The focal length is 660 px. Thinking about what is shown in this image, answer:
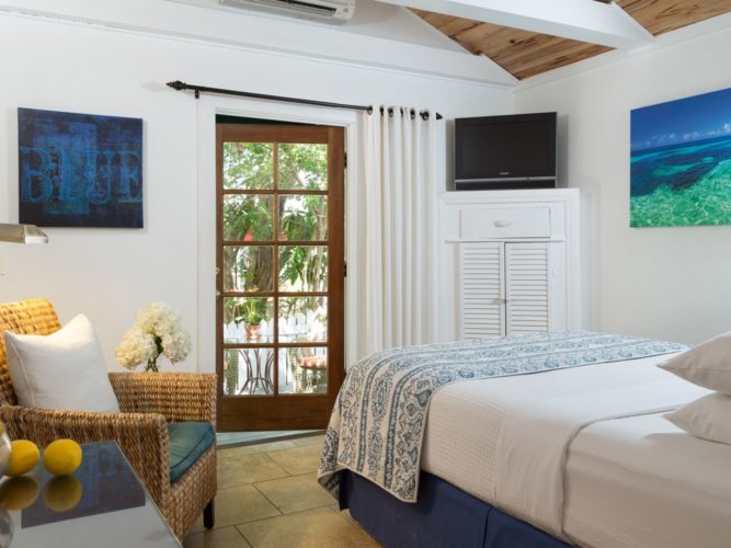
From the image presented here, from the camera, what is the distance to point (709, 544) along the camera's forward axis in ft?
4.37

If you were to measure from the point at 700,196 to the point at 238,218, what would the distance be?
2.75m

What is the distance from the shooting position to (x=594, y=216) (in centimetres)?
446

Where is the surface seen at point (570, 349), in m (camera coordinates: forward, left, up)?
(2.73, -0.84, -0.31)

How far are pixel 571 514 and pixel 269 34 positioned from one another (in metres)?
3.31

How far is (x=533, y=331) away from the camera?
445cm

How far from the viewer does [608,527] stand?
5.05ft

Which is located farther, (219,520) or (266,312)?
(266,312)

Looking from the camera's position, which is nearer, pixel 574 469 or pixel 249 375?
pixel 574 469

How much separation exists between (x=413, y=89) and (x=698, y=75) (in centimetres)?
178

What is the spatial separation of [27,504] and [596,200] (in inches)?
160

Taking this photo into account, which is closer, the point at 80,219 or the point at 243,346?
the point at 80,219

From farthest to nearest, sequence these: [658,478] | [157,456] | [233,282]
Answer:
[233,282]
[157,456]
[658,478]

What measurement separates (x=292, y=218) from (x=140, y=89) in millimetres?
1200

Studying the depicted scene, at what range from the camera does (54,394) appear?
229cm

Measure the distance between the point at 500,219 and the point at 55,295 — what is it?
277 centimetres

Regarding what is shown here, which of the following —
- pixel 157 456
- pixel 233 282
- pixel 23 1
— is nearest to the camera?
pixel 157 456

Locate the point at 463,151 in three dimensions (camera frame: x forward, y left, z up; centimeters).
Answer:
(467, -69, 86)

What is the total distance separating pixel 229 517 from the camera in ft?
9.35

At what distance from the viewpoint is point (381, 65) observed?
442 centimetres

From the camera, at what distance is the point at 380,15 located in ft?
14.6

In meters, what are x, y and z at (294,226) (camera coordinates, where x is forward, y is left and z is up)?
(4.35, 0.47, 0.31)

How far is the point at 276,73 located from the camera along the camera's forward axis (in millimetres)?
4127
